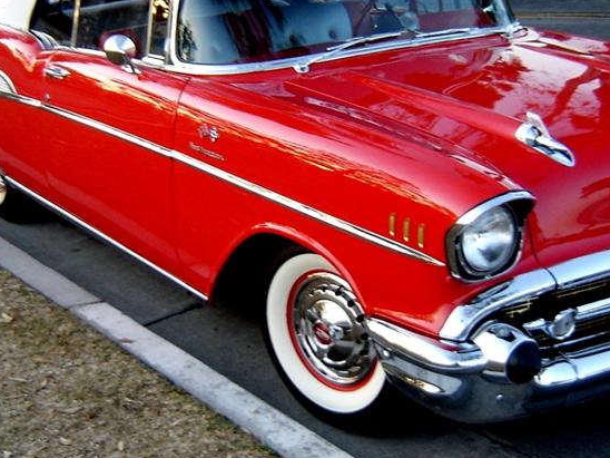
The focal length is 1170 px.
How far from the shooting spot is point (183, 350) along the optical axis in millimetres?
4782

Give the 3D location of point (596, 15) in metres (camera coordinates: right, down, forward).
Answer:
(3.31, -2.43, 13.07)

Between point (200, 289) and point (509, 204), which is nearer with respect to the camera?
point (509, 204)

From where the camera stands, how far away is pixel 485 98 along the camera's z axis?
13.9 ft

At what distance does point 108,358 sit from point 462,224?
1848 millimetres

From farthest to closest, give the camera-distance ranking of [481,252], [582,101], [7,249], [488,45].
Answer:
1. [7,249]
2. [488,45]
3. [582,101]
4. [481,252]

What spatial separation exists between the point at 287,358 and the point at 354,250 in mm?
711

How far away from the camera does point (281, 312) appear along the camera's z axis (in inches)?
168

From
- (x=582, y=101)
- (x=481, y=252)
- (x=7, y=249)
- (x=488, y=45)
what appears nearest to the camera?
(x=481, y=252)

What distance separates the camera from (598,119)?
4047 millimetres

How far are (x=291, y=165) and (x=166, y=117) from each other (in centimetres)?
84

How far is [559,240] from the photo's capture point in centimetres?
361

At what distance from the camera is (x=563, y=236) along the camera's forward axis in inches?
142

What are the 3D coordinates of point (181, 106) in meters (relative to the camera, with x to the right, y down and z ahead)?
(-0.48, -0.47, 4.53)

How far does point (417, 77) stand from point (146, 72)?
3.73 ft

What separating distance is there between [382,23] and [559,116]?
1168mm

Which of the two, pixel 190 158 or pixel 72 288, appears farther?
pixel 72 288

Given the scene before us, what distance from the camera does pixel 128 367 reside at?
4564 mm

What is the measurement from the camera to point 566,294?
3586 mm

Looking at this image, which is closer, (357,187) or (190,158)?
(357,187)

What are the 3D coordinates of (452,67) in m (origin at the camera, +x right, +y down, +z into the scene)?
(0.60, -0.65, 4.67)

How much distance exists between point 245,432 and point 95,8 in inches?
91.9

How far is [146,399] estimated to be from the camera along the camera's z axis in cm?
428
